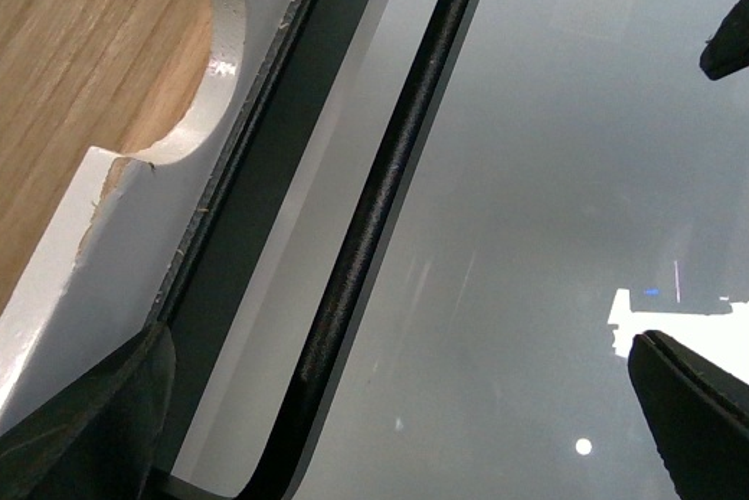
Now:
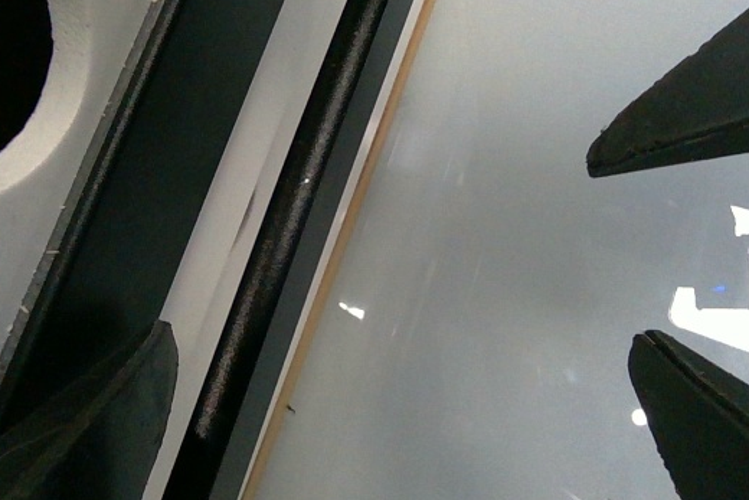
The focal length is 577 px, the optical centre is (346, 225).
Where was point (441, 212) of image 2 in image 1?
hidden
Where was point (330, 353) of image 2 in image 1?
hidden
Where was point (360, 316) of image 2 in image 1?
hidden
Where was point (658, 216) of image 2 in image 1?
[438, 170]
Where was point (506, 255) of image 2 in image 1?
[321, 201]
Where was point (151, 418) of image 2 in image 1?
on the gripper
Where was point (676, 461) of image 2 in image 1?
on the gripper
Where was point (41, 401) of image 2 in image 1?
on the gripper
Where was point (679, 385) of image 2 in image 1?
on the gripper
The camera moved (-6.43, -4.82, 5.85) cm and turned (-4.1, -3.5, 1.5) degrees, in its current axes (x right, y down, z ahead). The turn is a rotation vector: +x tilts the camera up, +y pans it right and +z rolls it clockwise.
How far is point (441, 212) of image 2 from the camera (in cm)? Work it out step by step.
Same point in image 1: hidden, so can't triangulate
Estimated depth ≈ 26.1 cm
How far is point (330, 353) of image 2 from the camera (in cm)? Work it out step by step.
Same point in image 1: hidden, so can't triangulate
Estimated depth ≈ 25.4 cm
